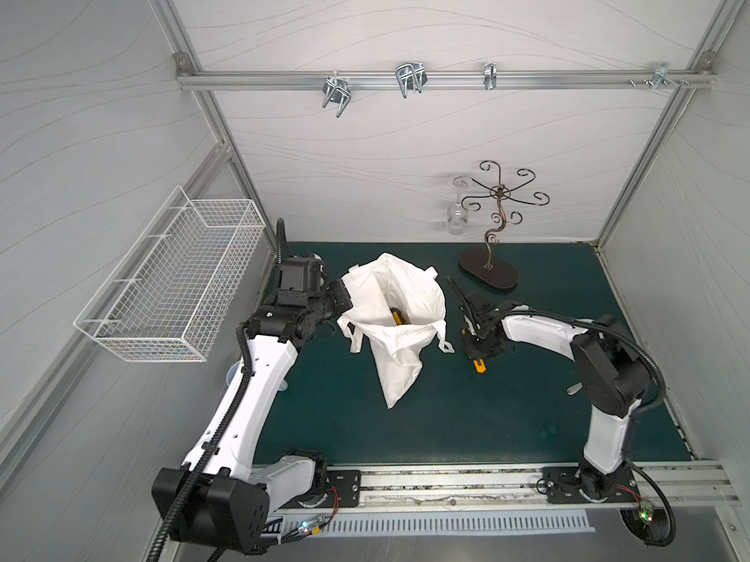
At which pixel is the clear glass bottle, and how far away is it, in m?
(457, 217), 1.016 m
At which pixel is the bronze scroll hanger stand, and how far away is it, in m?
(476, 262), 1.162 m
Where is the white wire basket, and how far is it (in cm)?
(169, 299), 69.5 cm
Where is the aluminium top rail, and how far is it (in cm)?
(649, 78), 80.4 cm
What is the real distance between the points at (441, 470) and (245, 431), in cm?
51.2
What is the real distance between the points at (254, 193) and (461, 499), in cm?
102.2
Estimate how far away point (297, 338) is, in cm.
52.7
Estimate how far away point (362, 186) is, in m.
1.09
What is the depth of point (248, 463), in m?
0.41
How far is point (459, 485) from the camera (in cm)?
76.9
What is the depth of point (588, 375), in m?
0.52
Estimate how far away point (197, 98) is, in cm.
84.2
